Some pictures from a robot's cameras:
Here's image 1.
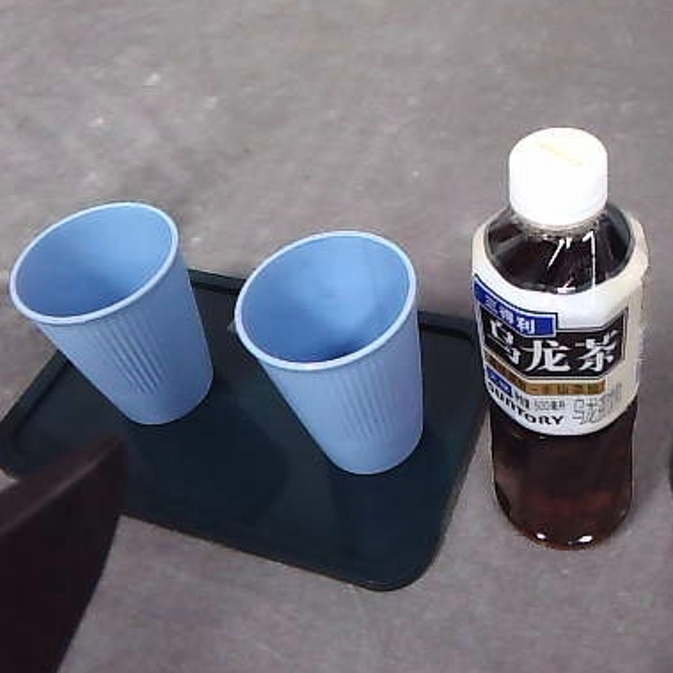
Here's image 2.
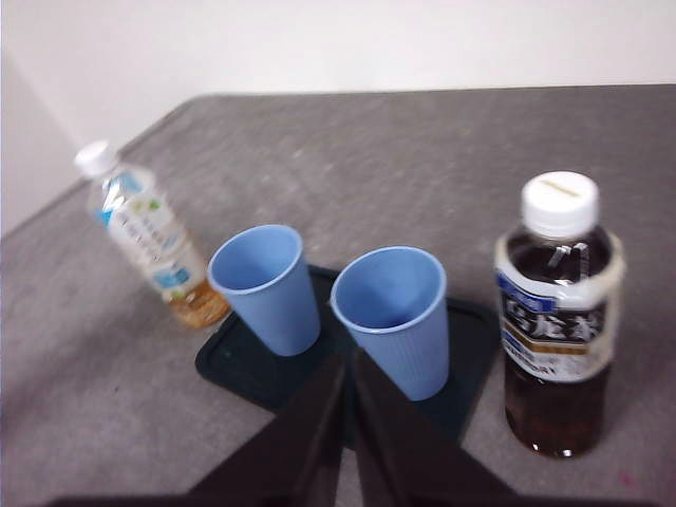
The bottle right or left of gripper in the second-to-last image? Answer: right
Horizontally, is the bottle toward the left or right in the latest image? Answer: right
